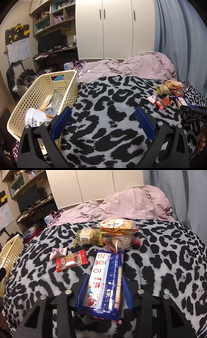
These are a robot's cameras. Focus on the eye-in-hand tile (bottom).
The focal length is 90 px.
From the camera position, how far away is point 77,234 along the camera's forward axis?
0.636 ft

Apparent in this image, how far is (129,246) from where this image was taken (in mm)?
161

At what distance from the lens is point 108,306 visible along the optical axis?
0.274ft

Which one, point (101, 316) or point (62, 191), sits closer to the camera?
point (101, 316)

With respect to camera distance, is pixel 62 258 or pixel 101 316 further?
pixel 62 258

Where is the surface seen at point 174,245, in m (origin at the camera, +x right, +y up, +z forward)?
(0.172, 0.019, 0.161)

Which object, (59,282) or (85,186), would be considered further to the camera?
(85,186)

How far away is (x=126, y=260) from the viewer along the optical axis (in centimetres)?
15.6

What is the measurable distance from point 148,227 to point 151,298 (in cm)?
20.6

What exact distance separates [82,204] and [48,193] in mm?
1194

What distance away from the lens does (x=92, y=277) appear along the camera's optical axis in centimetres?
11.4

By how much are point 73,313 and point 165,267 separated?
0.569 feet

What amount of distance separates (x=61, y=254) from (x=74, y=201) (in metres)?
1.19

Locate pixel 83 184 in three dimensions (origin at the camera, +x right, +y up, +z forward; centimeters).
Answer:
(-25.6, 89.0, 85.9)

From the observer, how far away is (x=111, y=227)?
5.79 inches

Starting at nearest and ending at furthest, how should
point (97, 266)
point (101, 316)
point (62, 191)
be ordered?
point (101, 316), point (97, 266), point (62, 191)

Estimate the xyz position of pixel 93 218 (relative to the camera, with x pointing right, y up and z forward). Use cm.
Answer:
(-7.1, 25.2, 59.0)

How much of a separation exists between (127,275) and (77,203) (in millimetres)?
1275

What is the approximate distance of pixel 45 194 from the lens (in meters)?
1.19

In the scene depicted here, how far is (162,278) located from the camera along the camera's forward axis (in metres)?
0.12

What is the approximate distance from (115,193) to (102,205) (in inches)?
8.00

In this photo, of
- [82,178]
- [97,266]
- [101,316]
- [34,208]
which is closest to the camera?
[101,316]

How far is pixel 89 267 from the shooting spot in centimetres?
15.7
